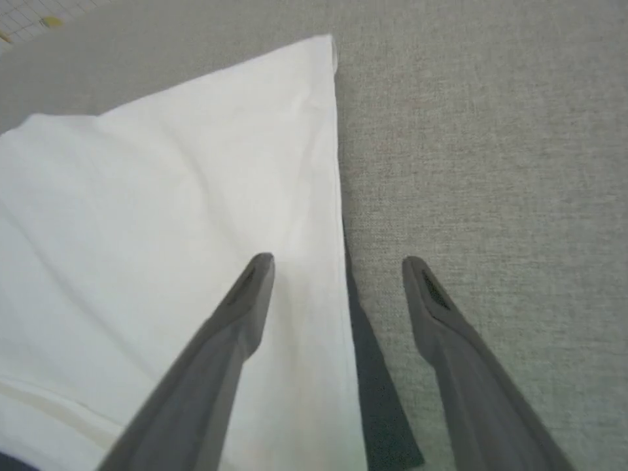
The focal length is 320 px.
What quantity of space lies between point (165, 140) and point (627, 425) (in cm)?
21.6

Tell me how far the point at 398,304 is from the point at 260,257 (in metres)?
0.05

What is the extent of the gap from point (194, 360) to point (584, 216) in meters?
0.13

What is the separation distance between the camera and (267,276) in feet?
0.34

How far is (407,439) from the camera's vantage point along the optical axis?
0.354 ft

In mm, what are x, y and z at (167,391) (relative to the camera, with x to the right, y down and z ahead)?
(-28, 30, 63)

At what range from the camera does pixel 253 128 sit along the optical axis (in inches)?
6.21

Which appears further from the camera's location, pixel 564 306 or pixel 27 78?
pixel 27 78

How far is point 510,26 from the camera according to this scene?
14.0 centimetres

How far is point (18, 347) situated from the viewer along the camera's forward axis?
15.8 centimetres

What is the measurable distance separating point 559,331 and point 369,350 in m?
0.06

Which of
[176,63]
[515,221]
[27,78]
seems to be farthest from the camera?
[27,78]

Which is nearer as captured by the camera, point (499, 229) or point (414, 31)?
point (499, 229)

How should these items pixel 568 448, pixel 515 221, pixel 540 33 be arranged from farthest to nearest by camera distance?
pixel 540 33 > pixel 515 221 > pixel 568 448

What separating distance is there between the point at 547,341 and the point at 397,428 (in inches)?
2.26

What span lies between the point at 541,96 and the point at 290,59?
113 millimetres

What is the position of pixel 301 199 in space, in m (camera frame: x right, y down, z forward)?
(-0.005, -0.016, 0.140)

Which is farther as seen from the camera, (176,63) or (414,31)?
(176,63)

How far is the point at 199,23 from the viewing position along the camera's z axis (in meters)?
0.22

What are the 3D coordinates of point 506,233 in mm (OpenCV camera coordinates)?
(69, -1, 113)

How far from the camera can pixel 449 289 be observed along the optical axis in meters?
0.11

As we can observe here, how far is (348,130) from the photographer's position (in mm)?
148

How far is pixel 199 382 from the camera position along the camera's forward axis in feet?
0.22
